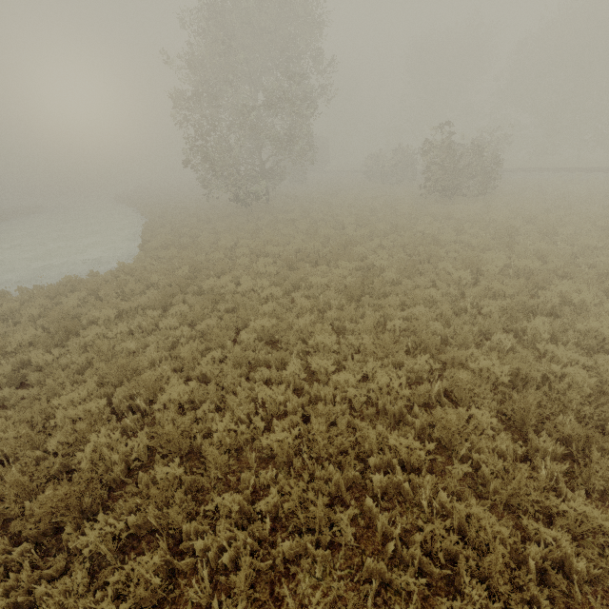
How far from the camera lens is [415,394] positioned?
563cm

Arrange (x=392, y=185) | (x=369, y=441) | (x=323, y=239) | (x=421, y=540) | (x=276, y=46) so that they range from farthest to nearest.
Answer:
(x=392, y=185) > (x=276, y=46) > (x=323, y=239) > (x=369, y=441) > (x=421, y=540)

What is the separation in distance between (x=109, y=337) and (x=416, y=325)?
7.88 m

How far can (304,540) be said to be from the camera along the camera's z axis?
11.9 feet

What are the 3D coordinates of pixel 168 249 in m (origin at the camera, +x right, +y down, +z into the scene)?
(-7.07, -2.85, 15.88)

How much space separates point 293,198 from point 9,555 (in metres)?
27.0

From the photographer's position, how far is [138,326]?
29.5 feet

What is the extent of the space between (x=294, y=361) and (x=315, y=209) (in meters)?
17.7

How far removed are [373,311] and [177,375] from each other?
16.4 ft

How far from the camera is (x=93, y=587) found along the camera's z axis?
345 cm

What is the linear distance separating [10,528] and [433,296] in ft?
30.5

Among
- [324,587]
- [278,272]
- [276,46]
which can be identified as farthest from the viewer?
[276,46]

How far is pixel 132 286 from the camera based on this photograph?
430 inches

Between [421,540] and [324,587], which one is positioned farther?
[421,540]

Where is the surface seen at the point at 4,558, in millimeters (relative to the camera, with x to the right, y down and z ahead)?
(-3682, 3110, 3734)

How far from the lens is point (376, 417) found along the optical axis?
5430 millimetres

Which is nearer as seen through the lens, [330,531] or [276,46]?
[330,531]

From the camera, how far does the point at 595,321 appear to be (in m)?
6.37

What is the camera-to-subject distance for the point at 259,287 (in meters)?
10.7

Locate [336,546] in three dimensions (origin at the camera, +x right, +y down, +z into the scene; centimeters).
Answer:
(39, 299, 376)

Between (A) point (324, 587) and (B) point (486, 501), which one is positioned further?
(B) point (486, 501)

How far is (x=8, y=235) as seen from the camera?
27609mm
